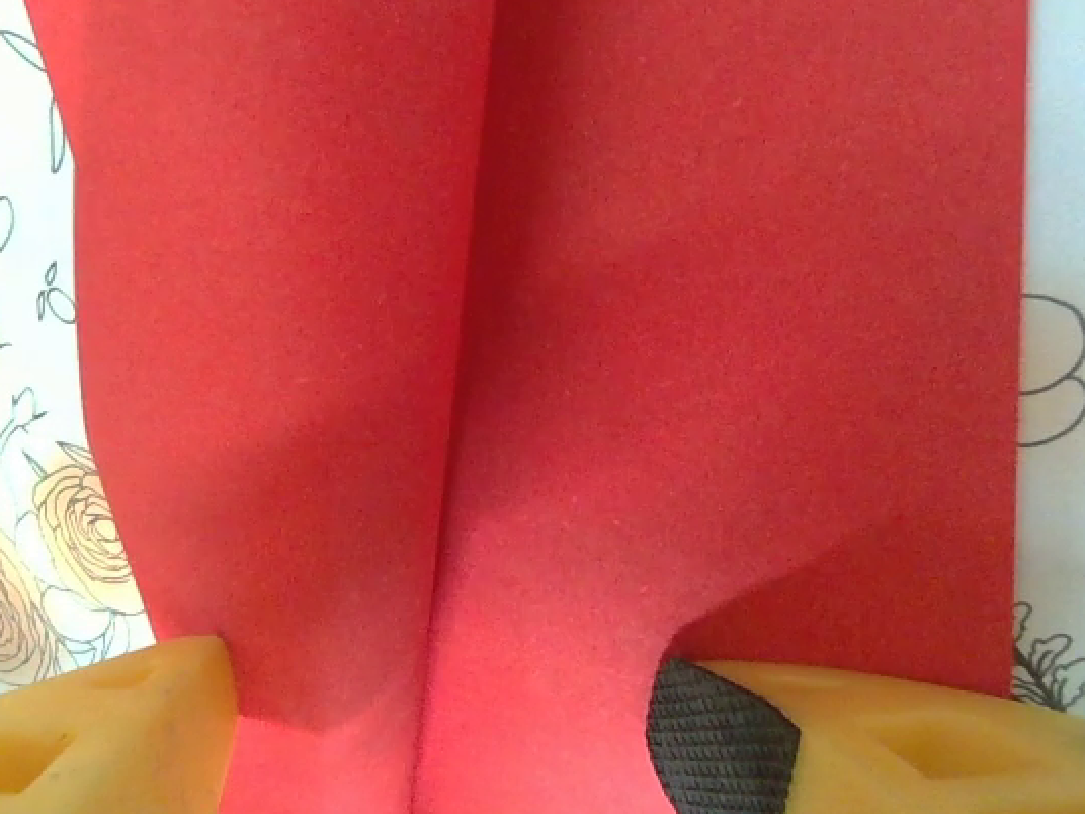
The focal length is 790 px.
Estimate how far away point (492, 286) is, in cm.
7.0
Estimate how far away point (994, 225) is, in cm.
5.5
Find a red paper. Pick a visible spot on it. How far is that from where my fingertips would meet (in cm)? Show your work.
Where the fingertips would meet: at (475, 667), depth: about 9.3 cm
Red paper: at (735, 397), depth: about 6.6 cm
Ahead = object depth - fingertip depth = 6.6 - 9.3 = -2.7 cm
Right of the fingertips: about 2.1 cm
Down from the fingertips: about -3.3 cm
Total distance = sqrt(ahead^2 + right^2 + down^2) = sqrt((-2.7)^2 + 2.1^2 + (-3.3)^2) = 4.8 cm
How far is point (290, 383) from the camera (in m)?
0.074
